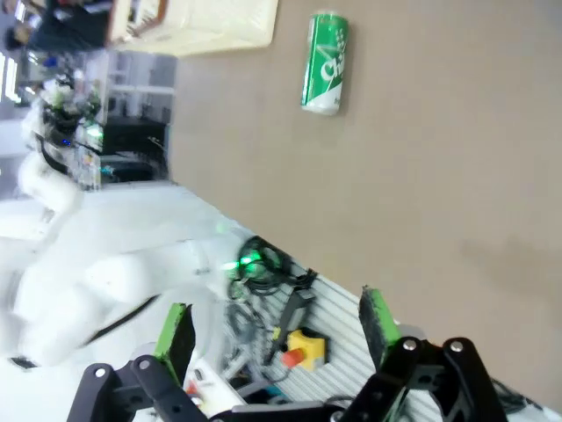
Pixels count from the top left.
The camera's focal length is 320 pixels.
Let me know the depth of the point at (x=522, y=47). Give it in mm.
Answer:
The point at (x=522, y=47) sits about 163 mm away.
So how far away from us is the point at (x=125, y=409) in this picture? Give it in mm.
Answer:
I'd estimate 96 mm.
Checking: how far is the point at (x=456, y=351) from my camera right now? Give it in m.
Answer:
Somewhere near 0.099 m.
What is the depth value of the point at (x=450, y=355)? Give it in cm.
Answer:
The camera is 9.7 cm from the point at (x=450, y=355).
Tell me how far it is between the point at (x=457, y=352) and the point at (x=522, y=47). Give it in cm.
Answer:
23.1 cm or so.
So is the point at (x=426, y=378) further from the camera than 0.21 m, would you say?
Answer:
No.
